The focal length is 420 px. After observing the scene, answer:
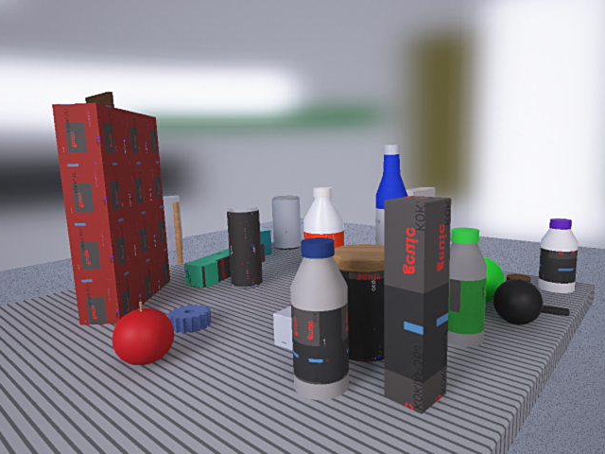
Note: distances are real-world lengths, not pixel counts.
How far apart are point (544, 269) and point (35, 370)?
2.249ft

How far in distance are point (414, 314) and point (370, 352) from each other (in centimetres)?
11.3

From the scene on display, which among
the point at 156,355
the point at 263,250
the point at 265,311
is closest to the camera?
the point at 156,355

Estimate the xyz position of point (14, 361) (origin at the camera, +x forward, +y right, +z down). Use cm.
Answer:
(47.9, -31.7, 14.9)

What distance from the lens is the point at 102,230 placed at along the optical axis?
555 millimetres

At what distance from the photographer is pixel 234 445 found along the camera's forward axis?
1.060 ft

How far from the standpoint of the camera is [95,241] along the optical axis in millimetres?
558

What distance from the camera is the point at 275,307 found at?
612 millimetres

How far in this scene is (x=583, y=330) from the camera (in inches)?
91.57

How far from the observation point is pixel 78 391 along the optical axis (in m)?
0.411

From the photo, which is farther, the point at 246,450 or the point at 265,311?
the point at 265,311

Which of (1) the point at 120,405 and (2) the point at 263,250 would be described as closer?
(1) the point at 120,405

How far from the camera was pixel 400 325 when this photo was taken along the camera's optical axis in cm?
35.1

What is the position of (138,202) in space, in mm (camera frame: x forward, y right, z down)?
(642, -245, -36)

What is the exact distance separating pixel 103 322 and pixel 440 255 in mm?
458

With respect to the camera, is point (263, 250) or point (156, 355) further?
point (263, 250)

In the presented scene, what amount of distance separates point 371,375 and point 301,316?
10.7cm

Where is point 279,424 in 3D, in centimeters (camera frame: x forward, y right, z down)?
(34.5, -1.8, 16.1)

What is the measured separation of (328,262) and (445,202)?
111 mm

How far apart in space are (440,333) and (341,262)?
12.2 centimetres

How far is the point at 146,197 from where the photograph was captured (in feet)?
2.212

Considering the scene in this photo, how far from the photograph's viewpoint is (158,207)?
72.0 centimetres

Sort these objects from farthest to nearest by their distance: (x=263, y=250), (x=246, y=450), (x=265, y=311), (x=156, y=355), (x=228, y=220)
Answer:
(x=263, y=250) > (x=228, y=220) > (x=265, y=311) > (x=156, y=355) > (x=246, y=450)
